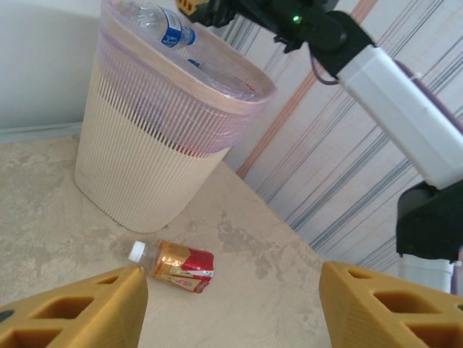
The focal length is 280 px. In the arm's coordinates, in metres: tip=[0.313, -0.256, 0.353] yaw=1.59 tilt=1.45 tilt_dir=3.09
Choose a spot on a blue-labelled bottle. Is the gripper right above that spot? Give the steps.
Blue-labelled bottle: at (166, 27)
Spot straight below the gripper: below the picture
Error right in the picture: about -0.100 m
Error up in the picture: about 0.428 m
Picture right, in the arm's axes = (cos(yaw), sin(yaw)) = (cos(1.59), sin(1.59)) = (-0.019, 1.000)
Picture up, in the arm's axes = (-sin(yaw), cos(yaw)) = (-1.000, -0.019)
Move = error right * picture right + error up * picture up = -0.100 * (-0.019, 1.000) + 0.428 * (-1.000, -0.019) = (-0.426, -0.108) m
Goal = tip + move = (0.313, -0.256) + (-0.426, -0.108) = (-0.113, -0.364) m
Distance to move = sqrt((-0.426)^2 + (-0.108)^2) = 0.439 m
Lined up (within 0.02 m)? 0.439 >= 0.02, so no
